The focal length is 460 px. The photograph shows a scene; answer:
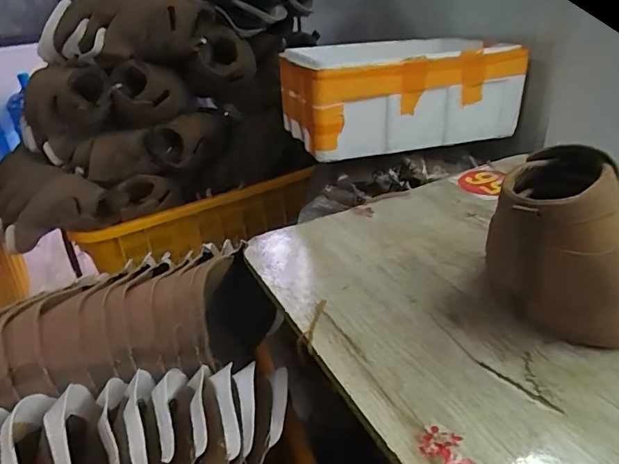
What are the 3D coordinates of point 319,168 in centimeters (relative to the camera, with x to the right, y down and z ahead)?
(2.9, -17.6, 128.5)

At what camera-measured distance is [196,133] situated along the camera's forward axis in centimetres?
105.8

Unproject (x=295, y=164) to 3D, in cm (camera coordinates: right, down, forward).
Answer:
(-3.8, -18.2, 125.9)

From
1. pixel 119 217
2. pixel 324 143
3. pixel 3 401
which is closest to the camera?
pixel 3 401

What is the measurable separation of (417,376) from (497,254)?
0.506 feet

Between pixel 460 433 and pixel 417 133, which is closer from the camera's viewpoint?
pixel 460 433

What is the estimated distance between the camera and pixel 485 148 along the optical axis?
36.09 inches

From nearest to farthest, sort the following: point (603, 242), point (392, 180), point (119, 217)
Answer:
point (603, 242), point (392, 180), point (119, 217)

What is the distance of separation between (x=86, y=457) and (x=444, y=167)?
2.463ft

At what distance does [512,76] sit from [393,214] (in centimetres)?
37.4

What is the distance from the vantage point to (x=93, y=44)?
943 millimetres

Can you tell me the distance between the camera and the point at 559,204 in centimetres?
37.4

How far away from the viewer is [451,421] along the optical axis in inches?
15.70

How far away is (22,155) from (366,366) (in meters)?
1.07

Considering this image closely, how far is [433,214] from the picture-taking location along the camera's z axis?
711 mm

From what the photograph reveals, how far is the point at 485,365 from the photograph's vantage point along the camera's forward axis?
45.2cm

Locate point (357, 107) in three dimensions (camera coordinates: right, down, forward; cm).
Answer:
(8.3, -21.6, 80.7)

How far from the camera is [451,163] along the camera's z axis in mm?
919

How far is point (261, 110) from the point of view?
1.18m

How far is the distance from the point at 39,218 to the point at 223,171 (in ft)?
1.41

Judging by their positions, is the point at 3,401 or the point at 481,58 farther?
the point at 481,58

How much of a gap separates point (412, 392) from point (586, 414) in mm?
146

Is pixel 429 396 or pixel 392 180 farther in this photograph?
pixel 392 180
